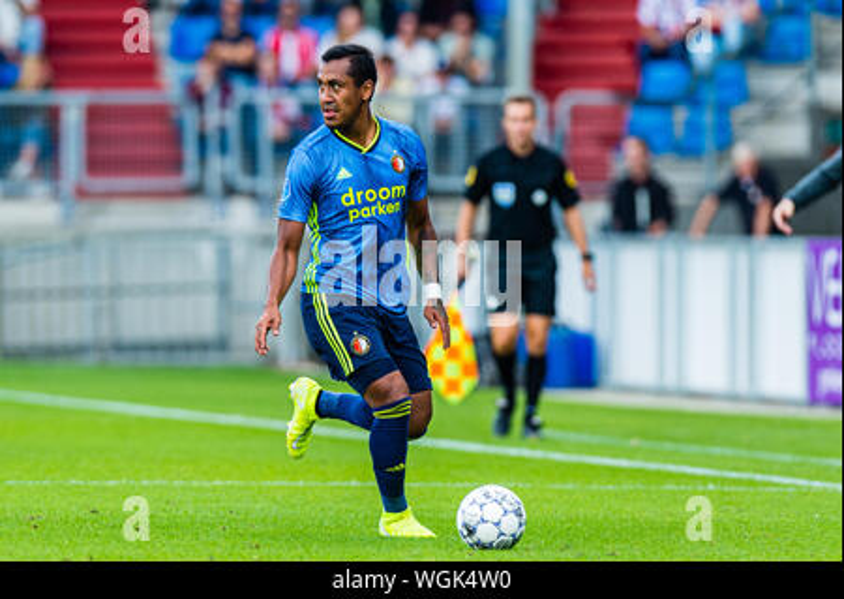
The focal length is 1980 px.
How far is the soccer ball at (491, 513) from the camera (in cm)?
844.5
